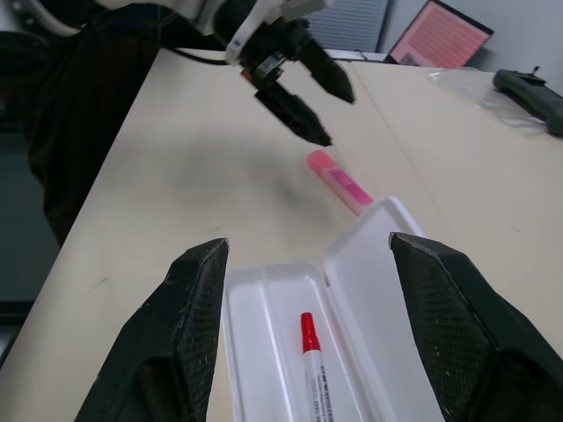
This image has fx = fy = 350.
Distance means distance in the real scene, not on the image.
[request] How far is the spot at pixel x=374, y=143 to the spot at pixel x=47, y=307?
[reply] The distance is about 0.411 meters.
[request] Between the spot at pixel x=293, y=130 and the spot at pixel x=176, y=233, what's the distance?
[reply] I get 0.147 meters.
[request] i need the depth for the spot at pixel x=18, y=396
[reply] The camera is 0.217 meters from the spot at pixel x=18, y=396.
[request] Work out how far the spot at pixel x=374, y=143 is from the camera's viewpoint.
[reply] Estimated at 0.470 meters.
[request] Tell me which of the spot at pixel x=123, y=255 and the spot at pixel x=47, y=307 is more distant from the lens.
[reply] I think the spot at pixel x=123, y=255.
